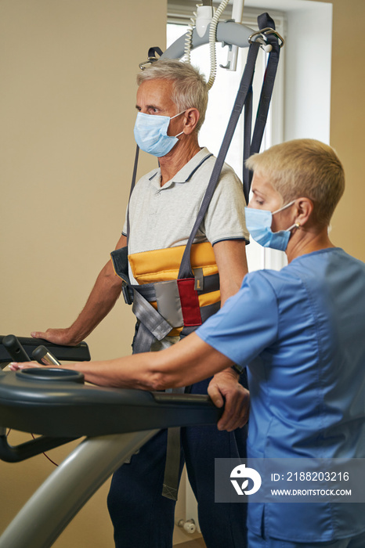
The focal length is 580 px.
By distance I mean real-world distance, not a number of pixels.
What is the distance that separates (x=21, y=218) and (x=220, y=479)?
1.39 metres

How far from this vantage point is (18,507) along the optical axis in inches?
94.2

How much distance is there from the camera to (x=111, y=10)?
2443 mm

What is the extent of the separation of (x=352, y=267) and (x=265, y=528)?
1.74 feet

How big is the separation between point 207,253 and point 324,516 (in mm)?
713

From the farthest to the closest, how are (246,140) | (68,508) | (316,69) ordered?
(316,69), (246,140), (68,508)

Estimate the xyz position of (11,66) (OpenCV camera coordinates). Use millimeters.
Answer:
(-680, -823, 2311)

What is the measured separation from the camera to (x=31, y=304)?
239 cm

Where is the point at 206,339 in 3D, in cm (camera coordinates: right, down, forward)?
(4, 12, 106)

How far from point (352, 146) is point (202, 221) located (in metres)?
1.83

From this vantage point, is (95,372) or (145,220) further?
(145,220)

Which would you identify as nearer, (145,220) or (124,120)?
(145,220)

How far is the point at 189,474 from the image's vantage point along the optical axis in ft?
5.19

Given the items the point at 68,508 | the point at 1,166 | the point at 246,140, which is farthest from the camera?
the point at 1,166

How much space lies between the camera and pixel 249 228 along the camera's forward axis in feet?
4.03

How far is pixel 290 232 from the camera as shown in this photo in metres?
1.16

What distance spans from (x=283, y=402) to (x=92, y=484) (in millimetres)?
384

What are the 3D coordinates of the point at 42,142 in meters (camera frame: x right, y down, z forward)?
(-0.57, -0.54, 2.38)

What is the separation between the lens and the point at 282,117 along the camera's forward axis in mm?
3262

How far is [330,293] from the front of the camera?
107cm

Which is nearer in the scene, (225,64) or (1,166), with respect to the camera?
(225,64)

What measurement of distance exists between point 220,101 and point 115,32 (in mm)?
822

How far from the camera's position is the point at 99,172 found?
8.11 feet
